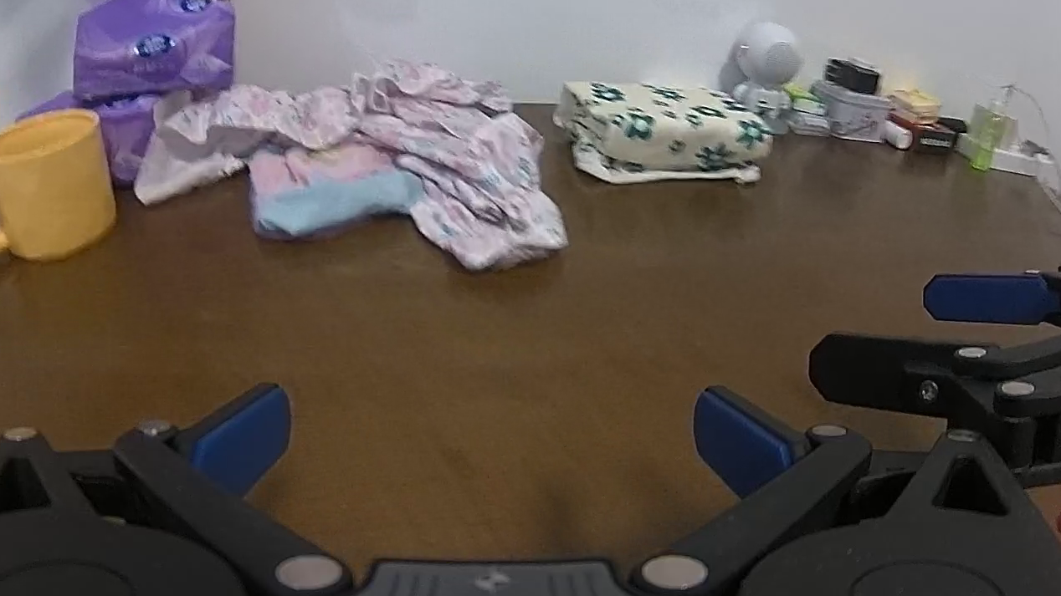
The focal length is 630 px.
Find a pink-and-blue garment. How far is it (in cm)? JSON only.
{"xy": [328, 191], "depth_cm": 39.8}
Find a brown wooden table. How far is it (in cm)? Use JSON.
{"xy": [494, 333], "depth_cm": 32.6}
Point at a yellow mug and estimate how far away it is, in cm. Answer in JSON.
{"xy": [34, 185], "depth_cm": 32.3}
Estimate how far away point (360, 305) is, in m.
0.338
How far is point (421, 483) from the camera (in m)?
0.235
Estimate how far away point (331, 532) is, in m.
0.210
